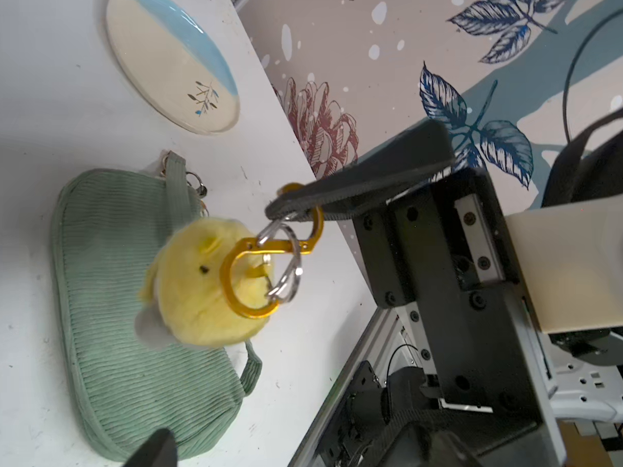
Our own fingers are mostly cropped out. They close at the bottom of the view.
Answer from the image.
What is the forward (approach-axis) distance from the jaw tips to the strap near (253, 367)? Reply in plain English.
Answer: The forward offset of the strap near (253, 367) from the gripper's fingertips along the gripper's axis is 225 mm.
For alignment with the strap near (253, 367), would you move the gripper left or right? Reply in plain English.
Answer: Relative to my fingers, the strap near (253, 367) is on my left.
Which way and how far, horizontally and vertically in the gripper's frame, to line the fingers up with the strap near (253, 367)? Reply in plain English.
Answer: To line the gripper up with the strap near (253, 367) in its own frame, it should move 60 mm left and 193 mm down.
